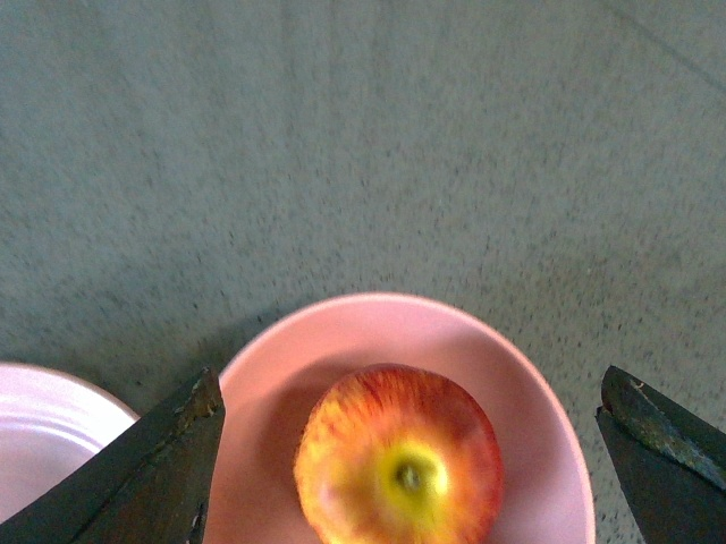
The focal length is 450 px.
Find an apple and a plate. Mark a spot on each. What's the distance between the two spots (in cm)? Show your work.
Apple: at (399, 458), depth: about 13.8 cm
Plate: at (59, 419), depth: about 18.1 cm
Offset across the image: about 13.4 cm
Depth offset = 18.1 - 13.8 = 4.3 cm
Total distance = sqrt(offset across the image^2 + depth offset^2) = sqrt(13.4^2 + 4.3^2) = 14.1 cm
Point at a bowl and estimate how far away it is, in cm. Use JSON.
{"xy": [278, 376], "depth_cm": 17.0}
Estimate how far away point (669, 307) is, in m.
0.256
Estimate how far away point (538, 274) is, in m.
0.259
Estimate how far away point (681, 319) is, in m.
0.253
